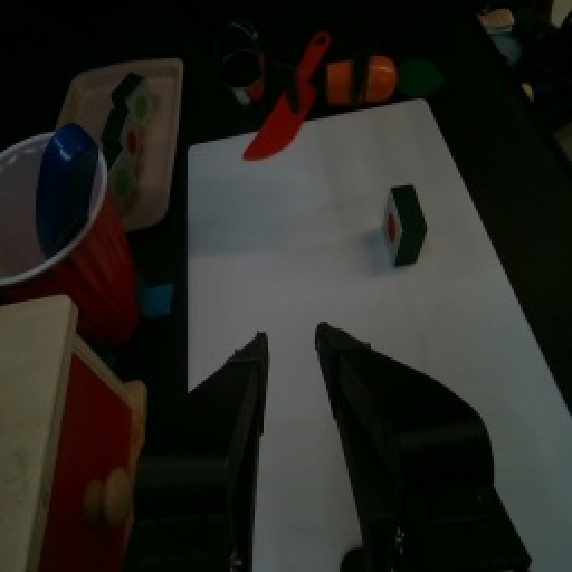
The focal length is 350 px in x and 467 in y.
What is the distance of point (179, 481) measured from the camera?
0.228ft

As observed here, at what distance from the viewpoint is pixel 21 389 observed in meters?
0.165

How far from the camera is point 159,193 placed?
0.349 m

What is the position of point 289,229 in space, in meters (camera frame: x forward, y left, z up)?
(0.317, -0.003, 0.044)

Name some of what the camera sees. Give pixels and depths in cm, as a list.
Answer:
- orange toy food [351, 79]: 36.1 cm
- red knife [291, 124]: 37.3 cm

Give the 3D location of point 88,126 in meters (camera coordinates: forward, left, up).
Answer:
(0.403, 0.234, 0.147)

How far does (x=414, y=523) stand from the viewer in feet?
0.221

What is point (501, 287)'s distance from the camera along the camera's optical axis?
0.280 meters

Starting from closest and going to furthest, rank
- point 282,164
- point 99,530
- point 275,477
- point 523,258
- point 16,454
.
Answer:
point 16,454, point 99,530, point 275,477, point 523,258, point 282,164

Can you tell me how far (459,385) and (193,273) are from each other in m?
0.225

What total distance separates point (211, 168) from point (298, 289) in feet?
0.471

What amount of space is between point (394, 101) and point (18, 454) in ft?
1.281

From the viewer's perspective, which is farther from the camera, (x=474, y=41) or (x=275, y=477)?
(x=474, y=41)

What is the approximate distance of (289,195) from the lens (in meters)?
0.333

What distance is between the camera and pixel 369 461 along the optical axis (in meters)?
0.109

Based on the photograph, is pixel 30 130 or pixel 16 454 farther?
pixel 30 130

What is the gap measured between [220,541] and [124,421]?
19.9cm

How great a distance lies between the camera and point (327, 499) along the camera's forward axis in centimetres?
22.7
